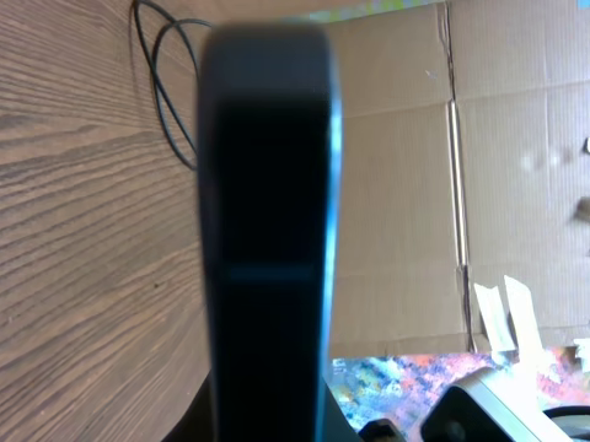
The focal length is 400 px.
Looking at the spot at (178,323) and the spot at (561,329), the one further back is the spot at (561,329).
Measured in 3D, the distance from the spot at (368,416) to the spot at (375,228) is 51.5 cm.
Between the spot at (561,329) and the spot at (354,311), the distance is 48.9 cm.
